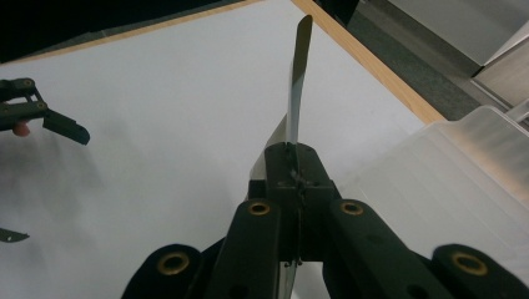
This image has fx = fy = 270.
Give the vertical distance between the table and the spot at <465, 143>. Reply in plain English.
Its height is 2.2 cm.
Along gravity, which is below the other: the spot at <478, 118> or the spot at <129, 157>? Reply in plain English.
It's the spot at <129, 157>.
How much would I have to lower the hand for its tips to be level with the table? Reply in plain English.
I'd estimate 18.6 cm.
